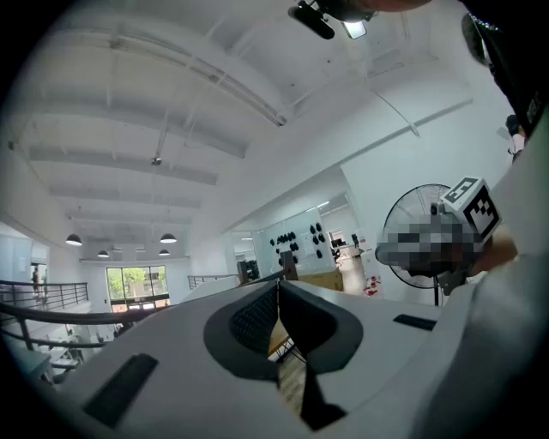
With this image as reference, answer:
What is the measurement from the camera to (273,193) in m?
2.10

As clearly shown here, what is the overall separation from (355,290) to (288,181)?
2706mm

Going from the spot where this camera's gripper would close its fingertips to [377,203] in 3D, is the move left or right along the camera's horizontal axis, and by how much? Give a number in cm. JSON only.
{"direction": "right", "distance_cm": 109.8}

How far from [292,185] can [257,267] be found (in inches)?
135.63

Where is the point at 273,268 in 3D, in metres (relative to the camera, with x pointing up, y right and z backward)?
(-1.811, -0.092, -4.483)

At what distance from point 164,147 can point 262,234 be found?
404.3 centimetres

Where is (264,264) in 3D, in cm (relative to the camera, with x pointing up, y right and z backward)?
(-166.5, -40.2, -452.6)

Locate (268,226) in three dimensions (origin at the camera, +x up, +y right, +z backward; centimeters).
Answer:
(-30.7, -28.8, -482.2)

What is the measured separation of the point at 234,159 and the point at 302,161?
194.8cm

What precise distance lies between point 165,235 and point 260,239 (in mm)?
3175

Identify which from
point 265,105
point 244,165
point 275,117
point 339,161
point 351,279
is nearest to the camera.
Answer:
point 339,161

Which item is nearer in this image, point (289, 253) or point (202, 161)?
point (289, 253)

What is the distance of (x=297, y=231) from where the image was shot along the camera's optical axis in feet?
13.12

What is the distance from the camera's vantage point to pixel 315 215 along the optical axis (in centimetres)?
366.4

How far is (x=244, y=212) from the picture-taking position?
2599 millimetres

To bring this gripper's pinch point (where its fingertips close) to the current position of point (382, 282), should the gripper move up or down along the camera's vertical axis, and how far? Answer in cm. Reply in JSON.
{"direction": "down", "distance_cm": 75.0}

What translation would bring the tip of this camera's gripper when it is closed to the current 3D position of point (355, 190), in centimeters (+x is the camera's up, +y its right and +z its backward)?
(37.7, 91.7, -124.0)

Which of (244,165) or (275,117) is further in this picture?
(244,165)

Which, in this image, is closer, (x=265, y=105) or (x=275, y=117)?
(x=265, y=105)

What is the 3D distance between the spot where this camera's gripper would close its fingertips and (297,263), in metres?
4.09

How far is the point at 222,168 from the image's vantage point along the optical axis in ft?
10.56

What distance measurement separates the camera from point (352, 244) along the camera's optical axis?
5628mm

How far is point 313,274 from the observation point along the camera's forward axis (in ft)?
10.06

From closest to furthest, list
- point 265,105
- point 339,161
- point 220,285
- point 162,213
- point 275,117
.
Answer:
point 339,161
point 265,105
point 275,117
point 220,285
point 162,213

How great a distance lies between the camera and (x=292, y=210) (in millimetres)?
4163

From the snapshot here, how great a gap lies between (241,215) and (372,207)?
2.28 m

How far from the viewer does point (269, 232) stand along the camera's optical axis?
15.460ft
